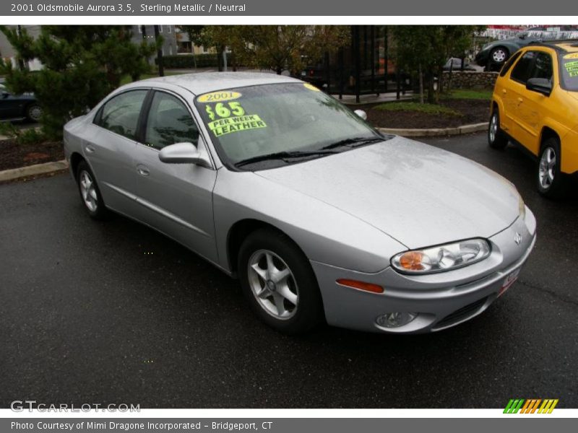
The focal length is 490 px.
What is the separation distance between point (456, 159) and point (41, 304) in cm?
333

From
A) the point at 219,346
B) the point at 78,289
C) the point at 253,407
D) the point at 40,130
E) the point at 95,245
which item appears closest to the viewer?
the point at 253,407

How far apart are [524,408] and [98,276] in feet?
10.8

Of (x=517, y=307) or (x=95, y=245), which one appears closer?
(x=517, y=307)

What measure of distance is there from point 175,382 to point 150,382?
0.14 metres

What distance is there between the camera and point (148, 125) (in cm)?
410

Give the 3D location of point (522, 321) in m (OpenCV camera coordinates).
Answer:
(1.53, 0.69, 3.21)

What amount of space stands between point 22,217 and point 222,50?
11595 mm

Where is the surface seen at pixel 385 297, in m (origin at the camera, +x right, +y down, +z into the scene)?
(0.50, 0.43, 2.57)

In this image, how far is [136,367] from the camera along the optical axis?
2941 millimetres

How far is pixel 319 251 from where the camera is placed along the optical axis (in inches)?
105

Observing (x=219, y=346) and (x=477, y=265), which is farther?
(x=219, y=346)

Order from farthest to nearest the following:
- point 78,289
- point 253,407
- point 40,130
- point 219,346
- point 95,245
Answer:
point 40,130 → point 95,245 → point 78,289 → point 219,346 → point 253,407

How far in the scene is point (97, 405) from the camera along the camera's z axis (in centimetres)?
267

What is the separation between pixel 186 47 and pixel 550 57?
51126mm

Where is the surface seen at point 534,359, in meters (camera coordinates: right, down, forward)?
(1.42, 0.83, 2.84)

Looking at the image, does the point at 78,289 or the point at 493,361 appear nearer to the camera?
the point at 493,361

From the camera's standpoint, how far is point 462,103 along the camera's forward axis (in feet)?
40.7

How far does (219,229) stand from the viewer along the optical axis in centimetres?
332

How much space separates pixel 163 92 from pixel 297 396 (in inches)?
105

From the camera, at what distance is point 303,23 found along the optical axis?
1114cm

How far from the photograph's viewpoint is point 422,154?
147 inches

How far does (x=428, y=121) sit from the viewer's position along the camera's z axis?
9781 millimetres
